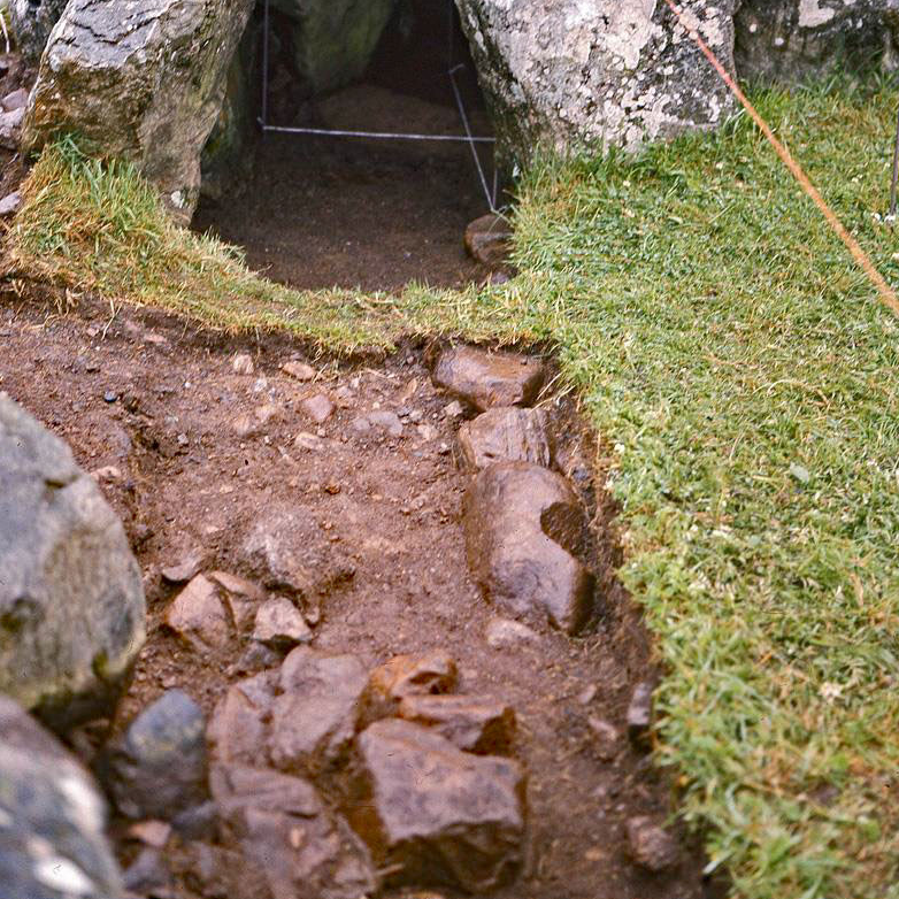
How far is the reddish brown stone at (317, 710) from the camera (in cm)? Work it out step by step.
Opposite edges: (329, 653), (305, 775)
True span ~ 30.7 cm
Span in the image = sqrt((329 - 305)**2 + (775 - 653)**2) = 124 px
Focal length ~ 1200 px
Distance from the camera = focal length * true span / span in the image = 1200 * 30.7 / 124 = 297.1 cm
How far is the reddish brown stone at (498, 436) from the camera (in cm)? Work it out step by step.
Opposite edges: (456, 440), (549, 440)
True span ~ 31.7 cm
Span in the image = 549 - 456 = 93 px
Distance from the camera = focal length * true span / span in the image = 1200 * 31.7 / 93 = 409.0 cm
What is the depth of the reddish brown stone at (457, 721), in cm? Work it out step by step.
Opposite edges: (397, 712), (517, 732)
True span ~ 29.5 cm
Span in the image = sqrt((517 - 397)**2 + (732 - 712)**2) = 122 px
Distance from the camera = focal length * true span / span in the image = 1200 * 29.5 / 122 = 290.2 cm
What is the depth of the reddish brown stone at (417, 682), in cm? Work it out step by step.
Opposite edges: (365, 700), (457, 667)
True span ~ 25.2 cm
Span in the image = sqrt((457 - 365)**2 + (700 - 667)**2) = 98 px
Distance from the camera = focal length * true span / span in the image = 1200 * 25.2 / 98 = 308.6 cm
